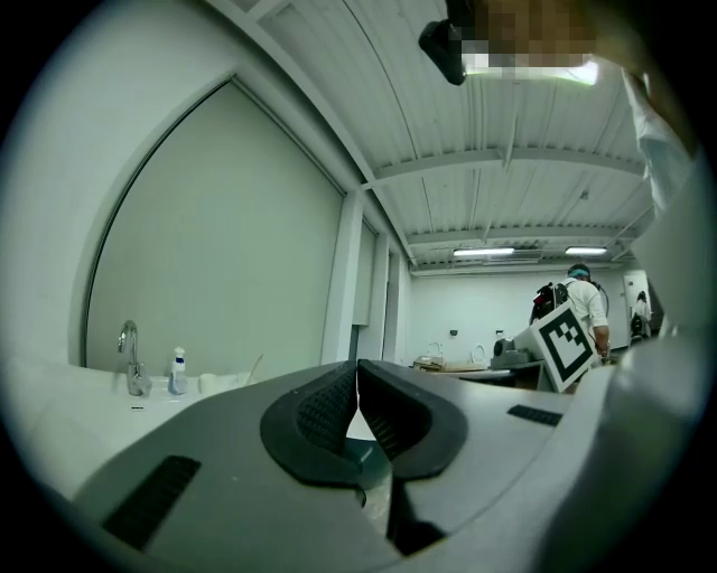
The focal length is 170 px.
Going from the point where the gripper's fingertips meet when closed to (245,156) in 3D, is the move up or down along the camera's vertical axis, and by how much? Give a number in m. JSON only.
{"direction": "up", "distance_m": 0.821}

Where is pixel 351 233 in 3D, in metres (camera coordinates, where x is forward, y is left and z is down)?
(1.590, 0.061, -0.486)

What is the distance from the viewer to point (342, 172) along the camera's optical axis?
1.49 metres

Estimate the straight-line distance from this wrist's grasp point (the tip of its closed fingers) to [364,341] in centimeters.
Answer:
218.6

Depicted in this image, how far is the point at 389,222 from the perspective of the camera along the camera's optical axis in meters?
2.59

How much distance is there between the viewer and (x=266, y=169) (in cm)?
90.3

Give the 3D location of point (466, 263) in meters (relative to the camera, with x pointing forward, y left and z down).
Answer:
(3.575, -2.579, -0.473)

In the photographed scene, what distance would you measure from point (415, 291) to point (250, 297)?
12.487 feet

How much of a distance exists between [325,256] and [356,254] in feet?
1.10

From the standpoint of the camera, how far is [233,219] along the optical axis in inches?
29.48

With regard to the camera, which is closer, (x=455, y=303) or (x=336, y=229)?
(x=336, y=229)

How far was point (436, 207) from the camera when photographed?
2221 mm

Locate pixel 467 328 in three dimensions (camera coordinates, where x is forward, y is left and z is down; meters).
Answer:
(3.349, -2.485, 1.019)

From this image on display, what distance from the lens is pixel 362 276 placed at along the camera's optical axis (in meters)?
2.13

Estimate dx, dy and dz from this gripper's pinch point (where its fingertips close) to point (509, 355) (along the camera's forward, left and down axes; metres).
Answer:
(0.022, -0.149, 0.021)

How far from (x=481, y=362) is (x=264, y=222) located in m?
4.18

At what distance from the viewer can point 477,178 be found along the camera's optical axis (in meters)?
1.56

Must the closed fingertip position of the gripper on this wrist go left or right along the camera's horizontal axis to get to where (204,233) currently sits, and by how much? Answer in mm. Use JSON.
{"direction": "left", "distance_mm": 729}

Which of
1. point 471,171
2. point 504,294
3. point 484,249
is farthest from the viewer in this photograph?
point 504,294

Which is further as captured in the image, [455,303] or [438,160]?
[455,303]

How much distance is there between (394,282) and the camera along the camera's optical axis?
9.993 feet

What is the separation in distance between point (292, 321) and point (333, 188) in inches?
53.54

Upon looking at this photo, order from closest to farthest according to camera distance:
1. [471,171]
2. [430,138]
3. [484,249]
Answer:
[430,138], [471,171], [484,249]

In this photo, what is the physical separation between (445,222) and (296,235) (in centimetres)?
243.0

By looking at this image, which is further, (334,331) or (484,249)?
(484,249)

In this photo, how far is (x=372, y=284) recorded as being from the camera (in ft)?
7.77

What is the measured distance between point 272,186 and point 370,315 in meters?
1.84
